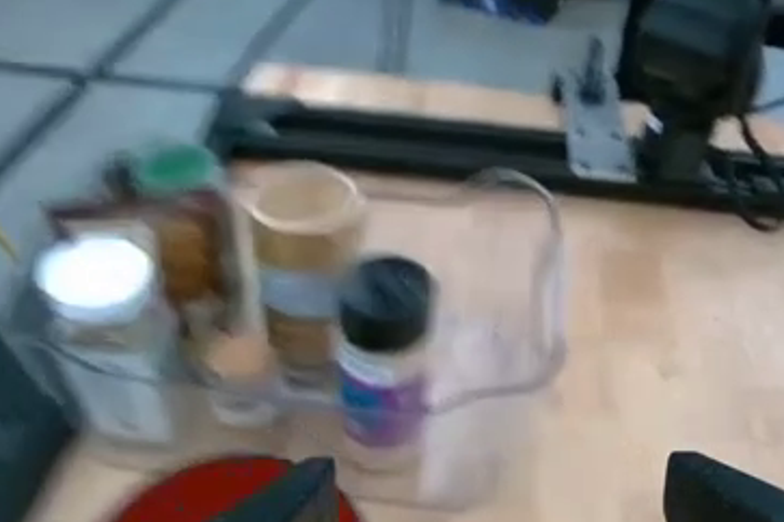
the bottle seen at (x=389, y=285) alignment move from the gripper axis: Left: 2.9 centimetres; down: 2.2 centimetres.
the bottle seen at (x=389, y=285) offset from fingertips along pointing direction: 20.5 centimetres.
